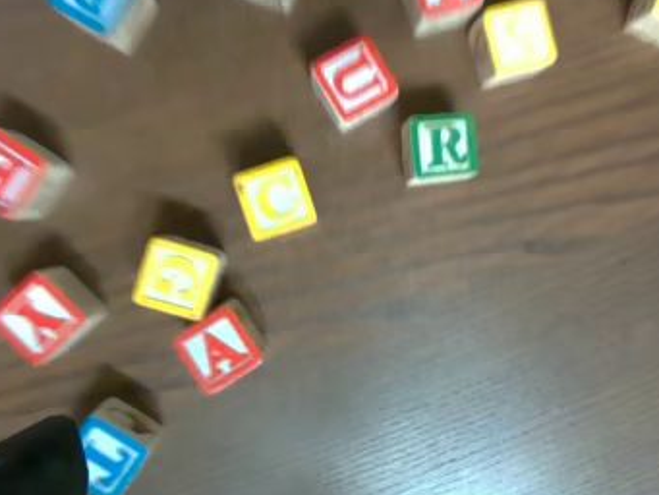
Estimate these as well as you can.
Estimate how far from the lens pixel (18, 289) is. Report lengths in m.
It's 0.280 metres away.
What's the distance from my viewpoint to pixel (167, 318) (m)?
Roughly 0.313 metres from the viewpoint.
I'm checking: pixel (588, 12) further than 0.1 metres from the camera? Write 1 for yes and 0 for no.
1
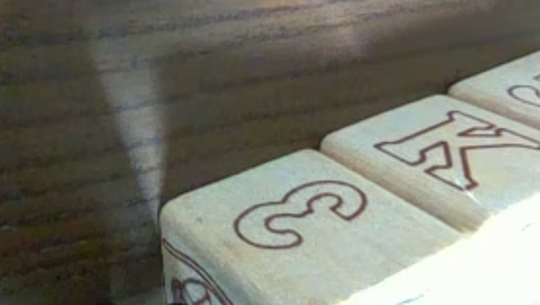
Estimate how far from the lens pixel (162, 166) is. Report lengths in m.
It's 0.091 metres away.
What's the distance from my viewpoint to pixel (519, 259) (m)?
Roughly 0.098 metres from the viewpoint.
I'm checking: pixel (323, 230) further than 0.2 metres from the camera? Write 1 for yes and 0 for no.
0
